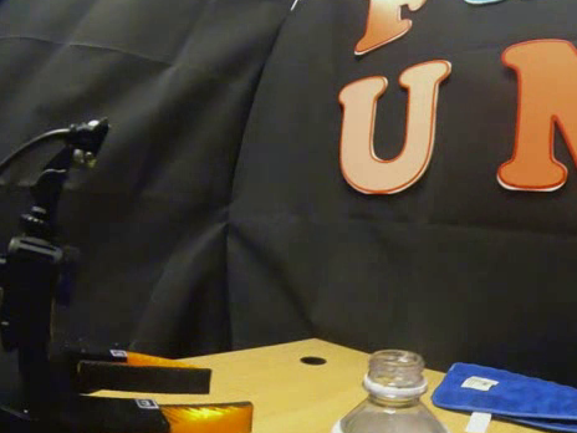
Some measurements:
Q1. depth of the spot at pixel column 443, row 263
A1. 559mm.

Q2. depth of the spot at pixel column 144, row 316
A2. 1078mm.

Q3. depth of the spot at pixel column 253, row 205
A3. 969mm.

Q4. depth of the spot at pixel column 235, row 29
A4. 1015mm.

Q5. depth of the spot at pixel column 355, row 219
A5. 737mm.

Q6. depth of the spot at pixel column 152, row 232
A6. 1072mm.

